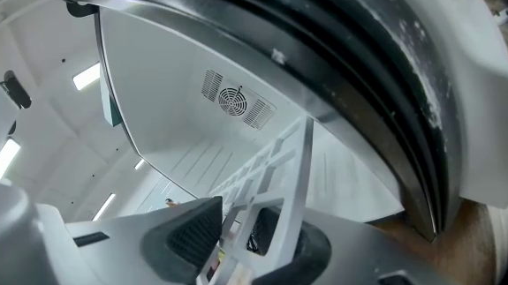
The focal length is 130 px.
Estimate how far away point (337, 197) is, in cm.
18.9
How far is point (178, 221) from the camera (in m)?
0.06
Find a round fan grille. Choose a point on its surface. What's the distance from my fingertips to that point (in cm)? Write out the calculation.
Where the fingertips would meet: pixel (232, 194), depth: about 10.7 cm
Round fan grille: pixel (231, 100), depth: about 33.2 cm
Forward = object depth - fingertip depth = 33.2 - 10.7 = 22.5 cm
Right of the fingertips: about -1.4 cm
Down from the fingertips: about -13.4 cm
Straight-line distance = sqrt(forward^2 + right^2 + down^2) = sqrt(22.5^2 + (-1.4)^2 + (-13.4)^2) = 26.2 cm
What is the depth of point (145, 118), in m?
0.26
